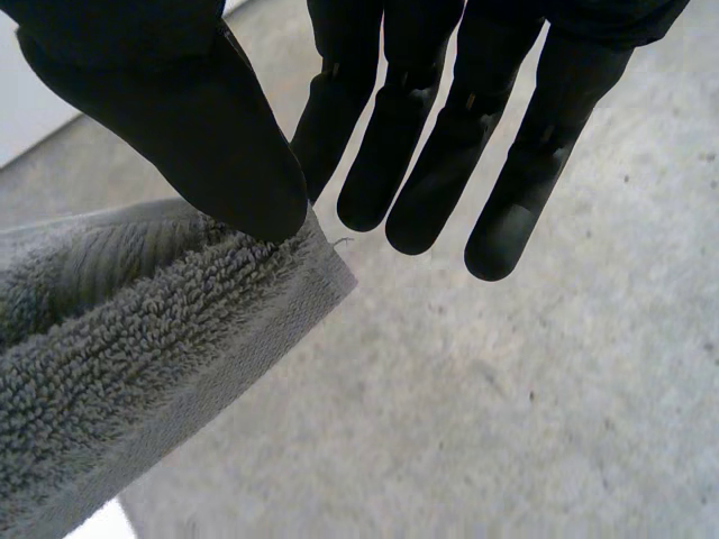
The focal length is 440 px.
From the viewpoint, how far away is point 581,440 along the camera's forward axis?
24.54 inches

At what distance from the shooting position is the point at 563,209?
72.3cm

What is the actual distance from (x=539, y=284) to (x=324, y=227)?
14.35 inches

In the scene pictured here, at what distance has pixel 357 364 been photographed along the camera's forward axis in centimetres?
69.2

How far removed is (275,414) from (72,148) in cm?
67.8

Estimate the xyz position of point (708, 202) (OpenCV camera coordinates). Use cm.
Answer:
(56.1, -10.1, 69.7)

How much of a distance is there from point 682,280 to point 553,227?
0.20m

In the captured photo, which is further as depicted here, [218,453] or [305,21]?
[305,21]

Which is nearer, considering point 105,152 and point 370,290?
point 370,290

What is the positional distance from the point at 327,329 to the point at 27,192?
2.203 ft

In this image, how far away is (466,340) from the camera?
682mm

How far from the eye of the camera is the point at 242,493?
0.66 m

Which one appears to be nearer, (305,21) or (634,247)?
(634,247)

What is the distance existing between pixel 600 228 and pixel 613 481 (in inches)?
14.70

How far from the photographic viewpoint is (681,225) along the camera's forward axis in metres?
0.69

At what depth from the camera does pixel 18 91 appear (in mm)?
799

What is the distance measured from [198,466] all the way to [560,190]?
28.72 inches

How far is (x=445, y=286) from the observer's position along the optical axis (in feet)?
2.33

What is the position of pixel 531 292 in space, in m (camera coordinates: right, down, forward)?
(0.276, 0.042, 0.691)

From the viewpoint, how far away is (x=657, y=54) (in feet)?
2.58

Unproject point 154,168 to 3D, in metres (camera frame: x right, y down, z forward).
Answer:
(-0.387, -0.186, 0.848)
